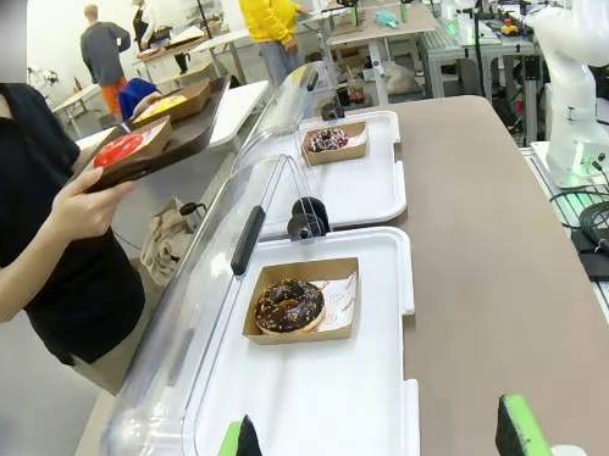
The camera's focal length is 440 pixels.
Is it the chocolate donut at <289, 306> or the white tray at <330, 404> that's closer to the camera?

the white tray

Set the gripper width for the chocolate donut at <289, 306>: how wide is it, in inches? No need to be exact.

4 inches

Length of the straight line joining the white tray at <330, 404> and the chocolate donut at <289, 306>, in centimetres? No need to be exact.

15 centimetres

